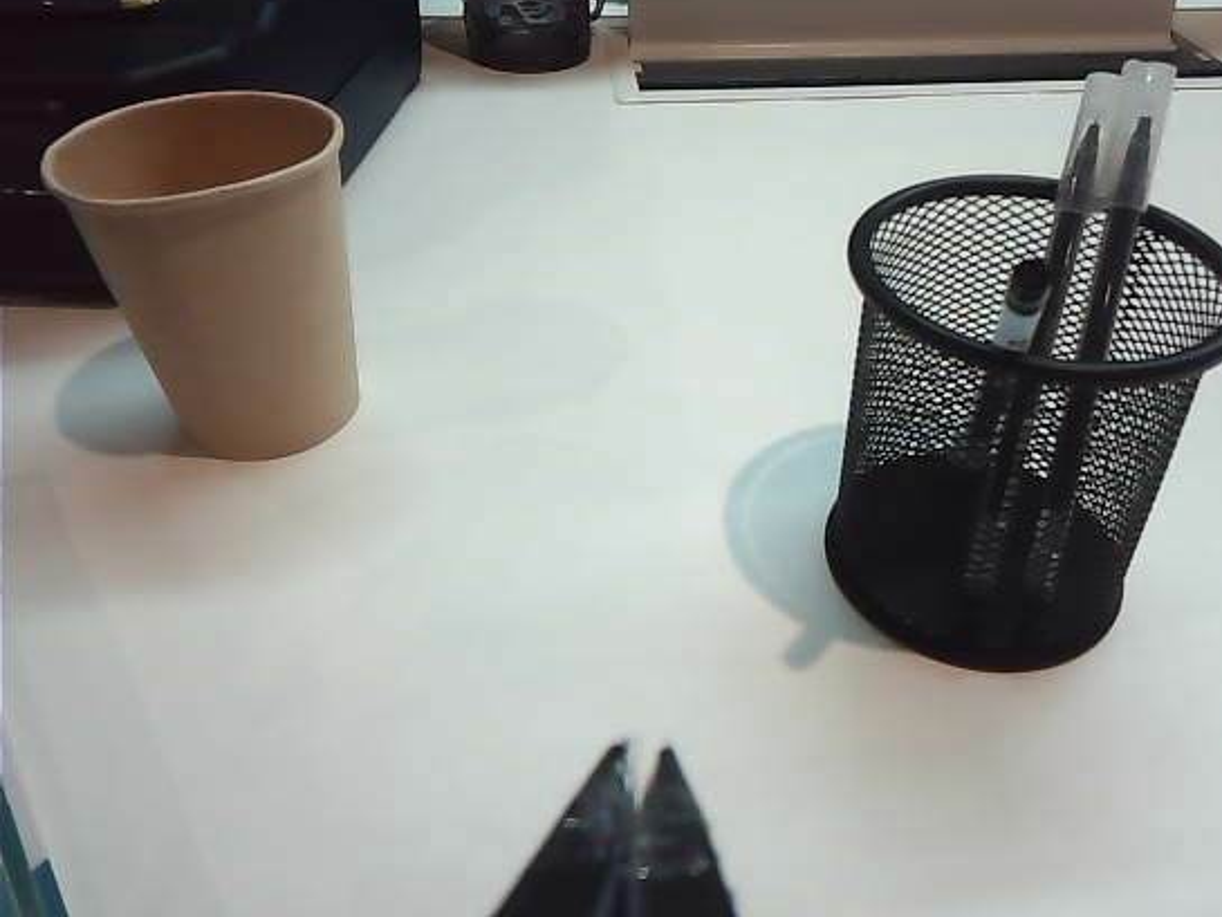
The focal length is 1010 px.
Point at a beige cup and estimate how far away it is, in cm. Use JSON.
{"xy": [214, 267], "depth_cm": 27.1}
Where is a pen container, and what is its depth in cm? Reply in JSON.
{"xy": [1037, 429], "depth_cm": 21.7}
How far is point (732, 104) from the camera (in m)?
0.578
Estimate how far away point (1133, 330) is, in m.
0.268
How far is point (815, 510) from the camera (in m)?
0.307
